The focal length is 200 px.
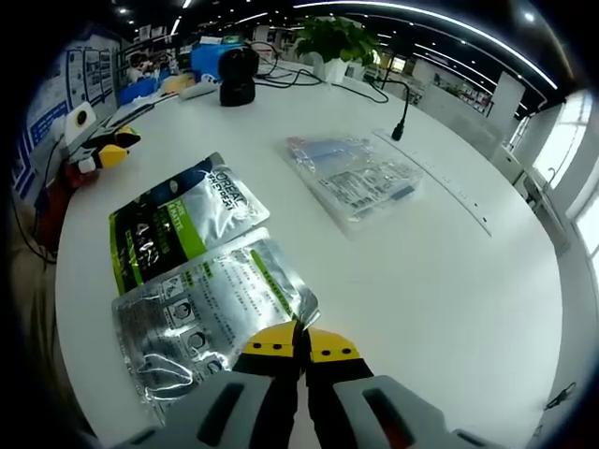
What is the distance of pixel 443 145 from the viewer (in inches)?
16.25

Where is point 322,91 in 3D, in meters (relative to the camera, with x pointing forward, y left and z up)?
(0.498, -0.039, 0.429)

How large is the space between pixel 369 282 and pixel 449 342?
0.333 feet

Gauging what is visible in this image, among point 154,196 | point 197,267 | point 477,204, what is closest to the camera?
point 197,267

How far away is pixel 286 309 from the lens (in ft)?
0.427

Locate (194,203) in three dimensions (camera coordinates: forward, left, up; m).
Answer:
(0.166, 0.111, 0.026)

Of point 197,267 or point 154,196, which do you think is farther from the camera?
point 154,196

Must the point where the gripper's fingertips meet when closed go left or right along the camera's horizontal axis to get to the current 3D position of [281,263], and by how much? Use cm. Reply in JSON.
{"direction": "left", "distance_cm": 3.3}

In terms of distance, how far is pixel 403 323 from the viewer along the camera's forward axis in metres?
0.133

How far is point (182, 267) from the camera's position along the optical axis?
5.17 inches

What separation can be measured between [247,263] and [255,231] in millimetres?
31

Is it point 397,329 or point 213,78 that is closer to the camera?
point 397,329

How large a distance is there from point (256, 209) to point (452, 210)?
0.265 m

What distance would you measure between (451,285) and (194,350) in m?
0.233

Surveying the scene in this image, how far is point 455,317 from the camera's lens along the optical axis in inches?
5.46

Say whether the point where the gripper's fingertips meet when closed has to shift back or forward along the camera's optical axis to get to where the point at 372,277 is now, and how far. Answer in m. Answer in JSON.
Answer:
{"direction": "forward", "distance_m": 0.027}

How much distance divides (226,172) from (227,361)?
18.2 centimetres

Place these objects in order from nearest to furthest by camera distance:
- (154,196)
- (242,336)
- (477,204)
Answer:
(242,336) < (154,196) < (477,204)

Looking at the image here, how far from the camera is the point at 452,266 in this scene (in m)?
0.175

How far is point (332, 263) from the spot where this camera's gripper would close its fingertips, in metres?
0.042

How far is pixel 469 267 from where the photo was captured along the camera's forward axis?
178 millimetres

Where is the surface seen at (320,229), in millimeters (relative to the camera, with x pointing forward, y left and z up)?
(176, -10, 1)

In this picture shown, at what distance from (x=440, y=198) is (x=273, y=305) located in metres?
0.266

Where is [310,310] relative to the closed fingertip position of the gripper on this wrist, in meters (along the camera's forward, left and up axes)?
(0.004, 0.011, 0.000)

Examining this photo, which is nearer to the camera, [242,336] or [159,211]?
[242,336]

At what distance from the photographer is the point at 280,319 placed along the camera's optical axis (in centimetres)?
12.5

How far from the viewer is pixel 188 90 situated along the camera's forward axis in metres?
0.356
